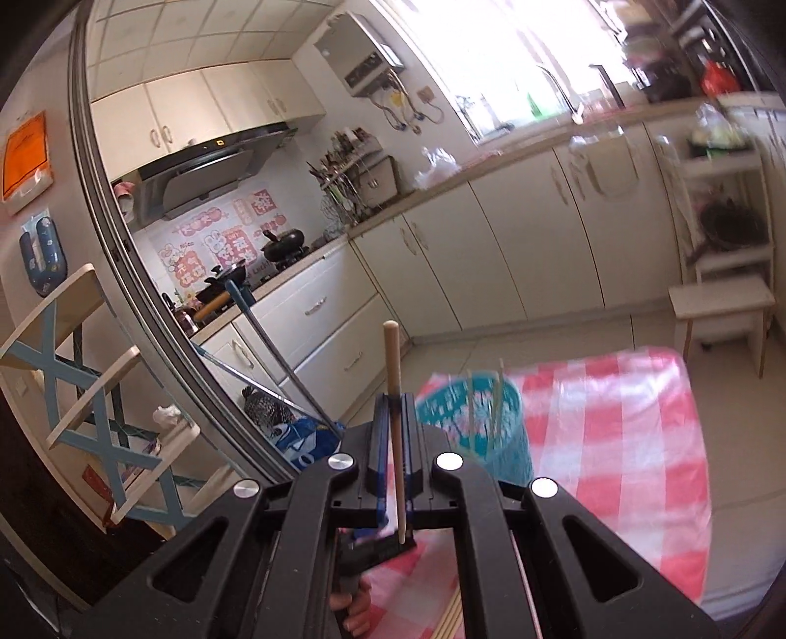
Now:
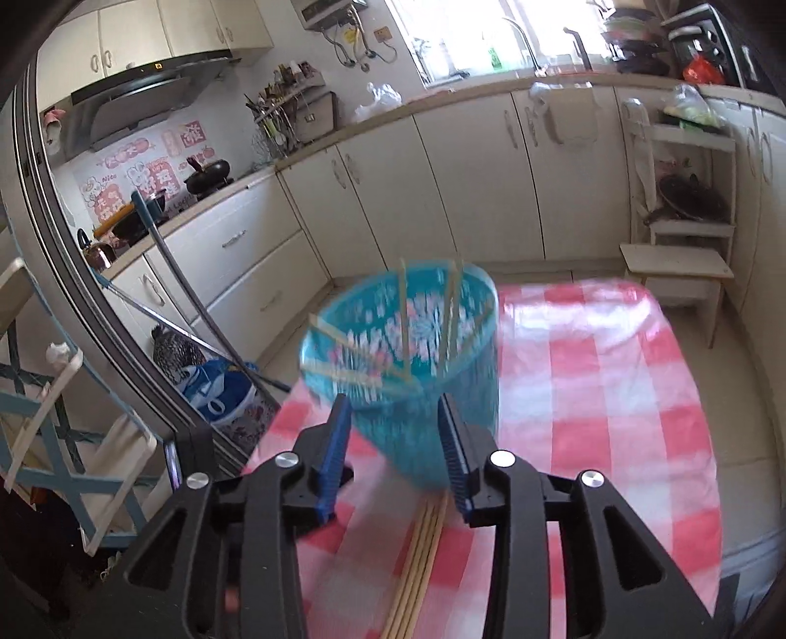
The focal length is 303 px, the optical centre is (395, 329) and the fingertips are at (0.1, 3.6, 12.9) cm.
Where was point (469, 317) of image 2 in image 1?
[511, 409]
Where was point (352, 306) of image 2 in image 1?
[429, 404]
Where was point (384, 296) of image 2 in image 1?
[452, 395]
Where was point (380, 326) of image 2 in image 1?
[450, 415]
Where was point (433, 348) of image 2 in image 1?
[489, 428]
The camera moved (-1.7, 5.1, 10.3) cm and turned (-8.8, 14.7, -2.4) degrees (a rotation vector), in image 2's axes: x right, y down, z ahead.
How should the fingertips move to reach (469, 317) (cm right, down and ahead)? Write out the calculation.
Match in image 1: (511, 409)
Lens distortion: too large to triangulate
Depth ≈ 23.0 cm
Right of the camera ≈ 5.8 cm
Down from the camera ≈ -0.9 cm
From the fingertips = (right, down, depth) - fingertips = (5.8, -0.9, 23.0) - (0.1, 3.6, 12.9) = (5.7, -4.5, 10.1) cm
Between the fingers? no
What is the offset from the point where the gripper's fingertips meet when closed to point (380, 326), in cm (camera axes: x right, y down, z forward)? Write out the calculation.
Match in image 1: (450, 415)
Lens distortion: too large to triangulate
Depth ≈ 25.8 cm
Right of the camera = (x - centre x) * depth / focal length = (380 - 395) * 25.8 / 303 = -1.3 cm
Down from the camera = (y - centre y) * depth / focal length = (326 - 329) * 25.8 / 303 = -0.3 cm
From the fingertips = (right, down, depth) - fingertips = (-1.3, -0.3, 25.8) - (0.1, 3.6, 12.9) = (-1.4, -3.9, 12.9) cm
Between the fingers? no
